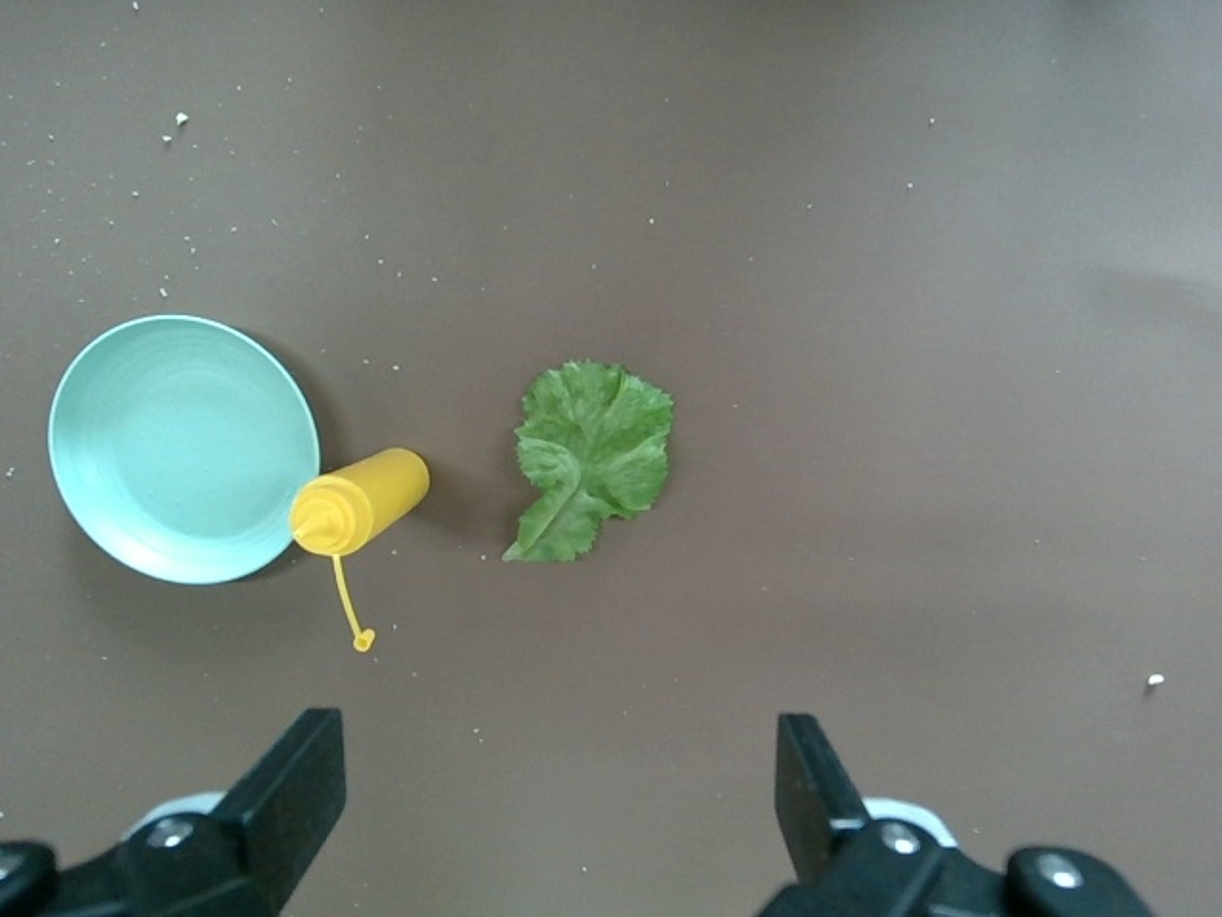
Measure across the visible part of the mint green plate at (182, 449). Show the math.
Real size ≈ 19.9 cm
Edge pixels: (130, 568), (231, 327)
Size in pixels = √((231 − 130)² + (568 − 327)²) = 261 px
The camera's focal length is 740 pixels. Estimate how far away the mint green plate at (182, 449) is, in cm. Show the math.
Distance = focal length × real size / size in pixels = 740 × 19.9 / 261 = 56.4 cm
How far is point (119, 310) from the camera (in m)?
0.544
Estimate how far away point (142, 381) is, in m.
0.544
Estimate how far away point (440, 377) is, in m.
0.550
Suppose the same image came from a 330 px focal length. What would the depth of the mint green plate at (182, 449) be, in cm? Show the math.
Distance = focal length × real size / size in pixels = 330 × 19.9 / 261 = 25.2 cm
